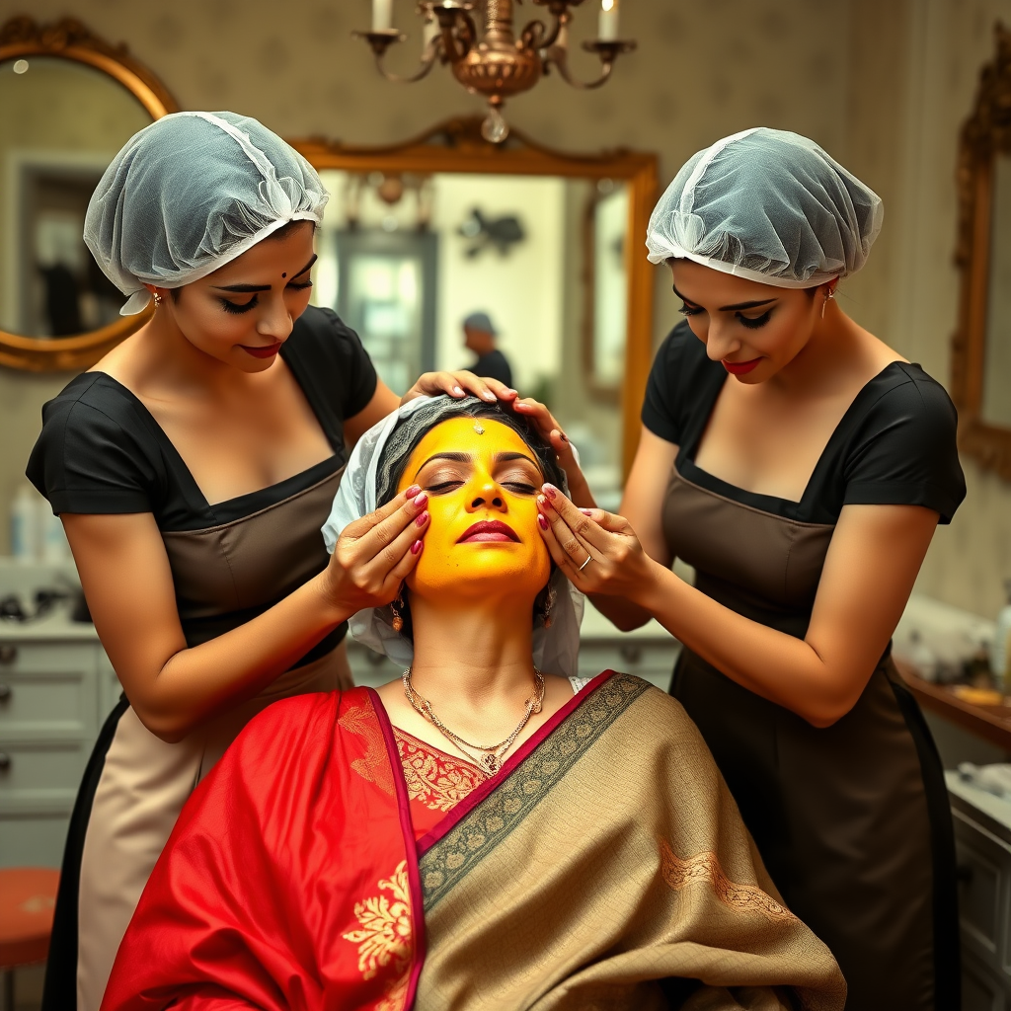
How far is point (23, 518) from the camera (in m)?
3.30
